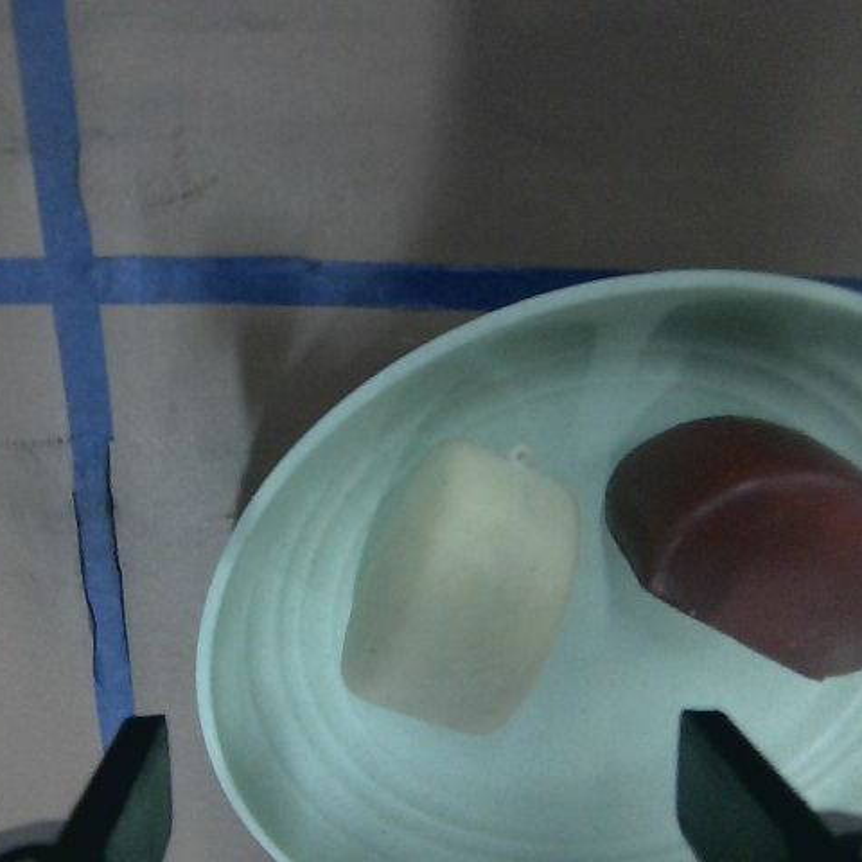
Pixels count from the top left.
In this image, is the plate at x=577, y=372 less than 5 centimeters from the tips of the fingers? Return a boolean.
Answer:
False
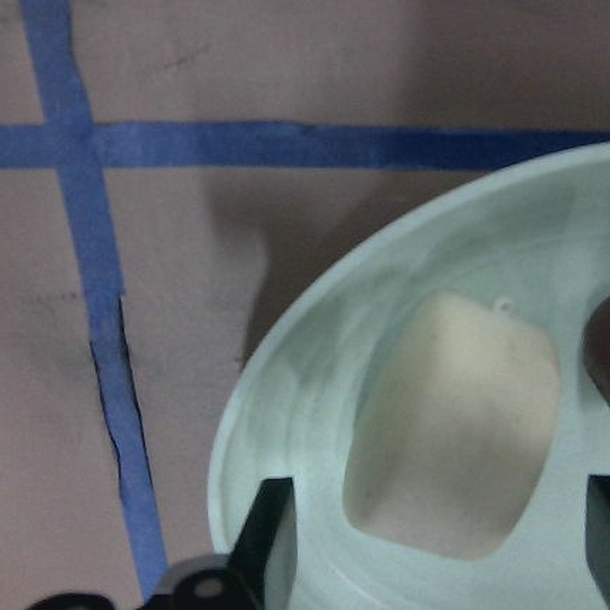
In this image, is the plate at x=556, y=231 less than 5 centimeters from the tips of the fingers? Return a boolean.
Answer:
False
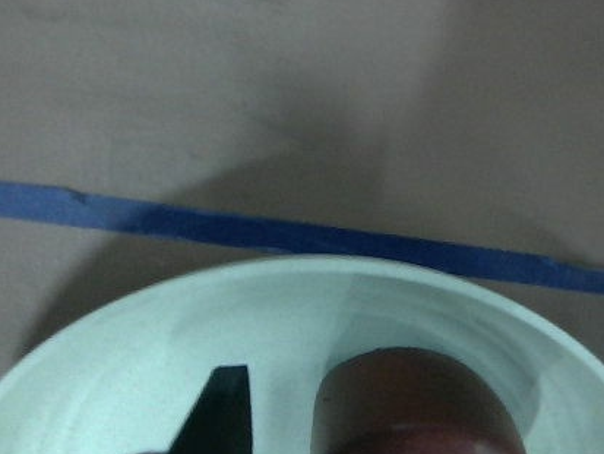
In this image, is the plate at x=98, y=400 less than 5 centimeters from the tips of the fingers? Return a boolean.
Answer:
False
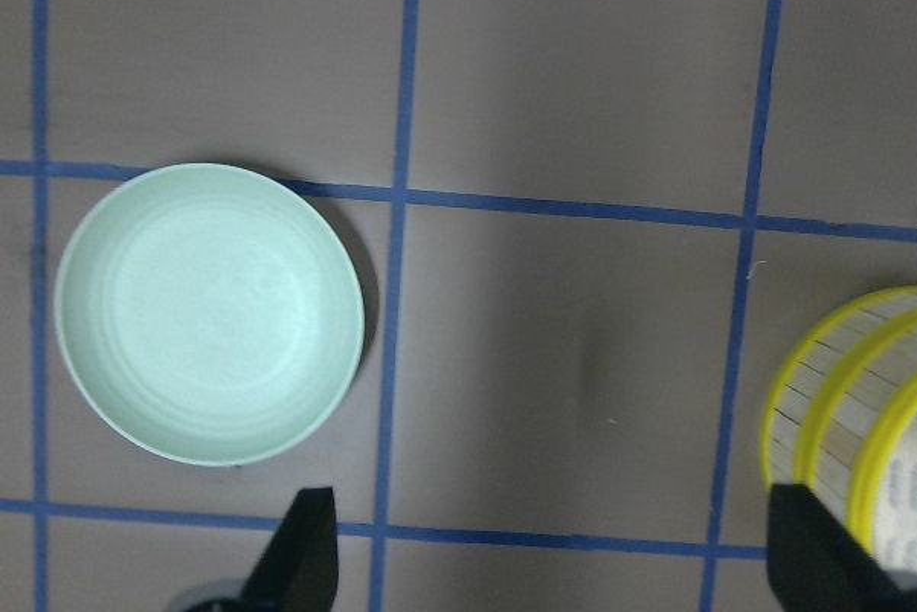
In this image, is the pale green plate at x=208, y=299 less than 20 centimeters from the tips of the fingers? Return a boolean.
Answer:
False
